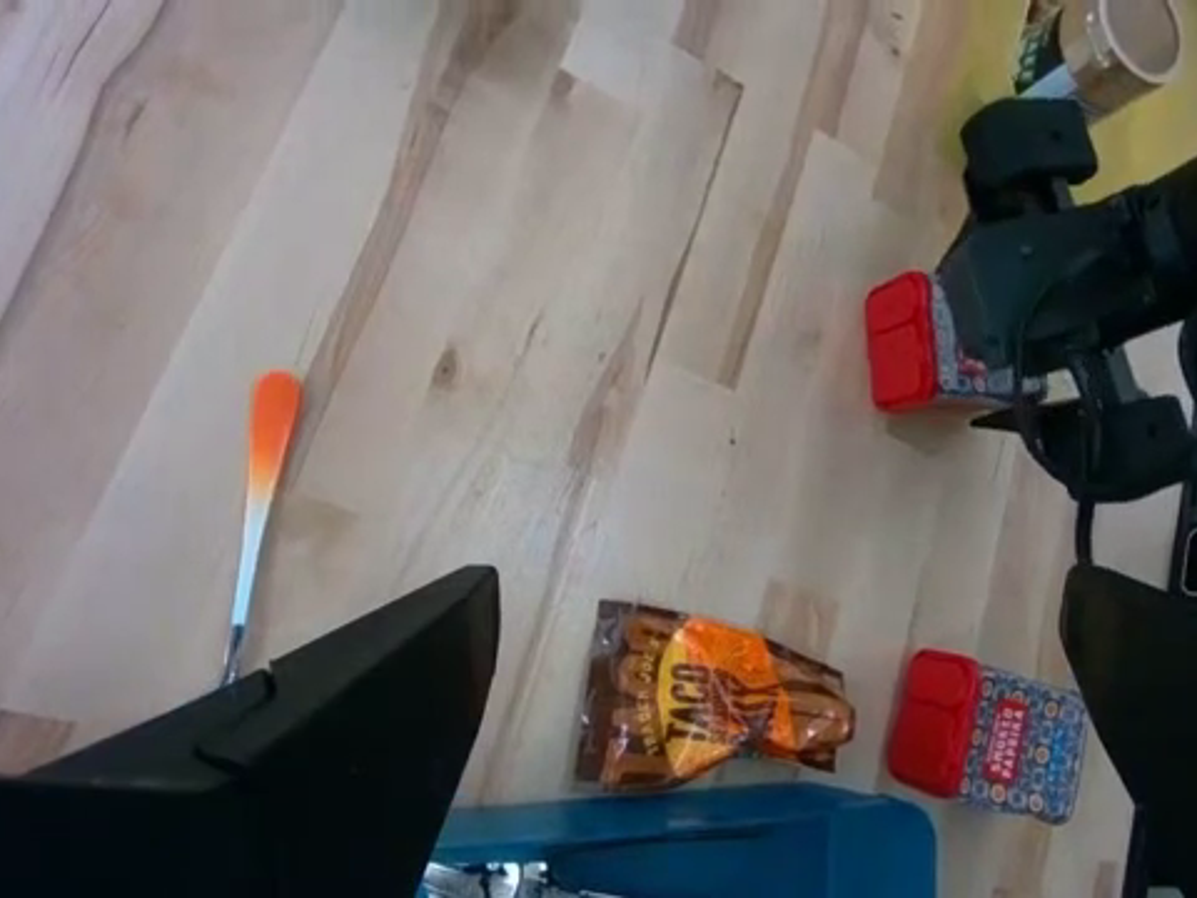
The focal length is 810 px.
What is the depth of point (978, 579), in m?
0.44
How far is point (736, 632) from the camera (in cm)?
37.2
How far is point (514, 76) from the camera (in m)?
0.36
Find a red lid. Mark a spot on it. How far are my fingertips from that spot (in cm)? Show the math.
Where the fingertips would meet: pixel (790, 598), depth ≈ 11.0 cm
Red lid: pixel (933, 732), depth ≈ 38.4 cm
Ahead = object depth − fingertip depth = 38.4 − 11.0 = 27.4 cm
Right of the fingertips ≈ 9.4 cm
Down from the fingertips ≈ 11.2 cm
Distance = √(ahead² + right² + down²) = √(27.4² + 9.4² + 11.2²) = 31.1 cm
